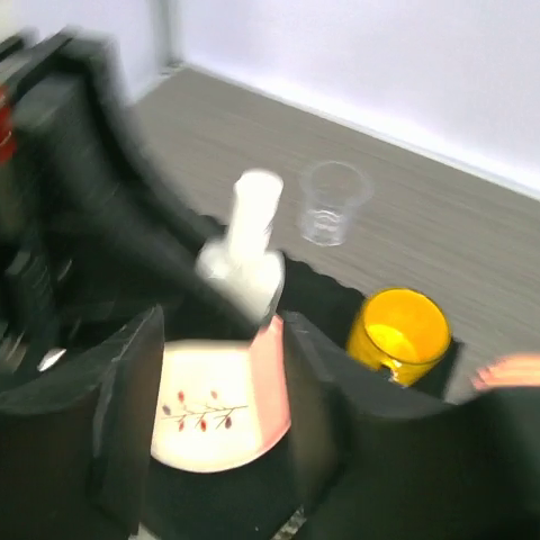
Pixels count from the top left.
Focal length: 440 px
Operator: If a robot asked for the rightmost of the bottle @ x=234, y=263 and the yellow cup picked the bottle @ x=234, y=263, did it make a mistake? Answer in JSON.
Robot: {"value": "yes"}
Operator: If the bottle @ x=234, y=263 and the yellow cup were lined up directly in front of the lens without changing how far each is from it, which would be at least partly hidden, the bottle @ x=234, y=263 or the yellow cup? Answer in JSON.
Robot: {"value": "the yellow cup"}
Operator: Would it be accurate to say the yellow cup is farther from the camera than the bottle @ x=234, y=263? Answer in JSON.
Robot: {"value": "yes"}
Operator: Suppose a hand passes sideways just in front of the lens, blocking the yellow cup later than the bottle @ x=234, y=263. From which side, right or left, did it enter? Answer in JSON.
Robot: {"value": "left"}
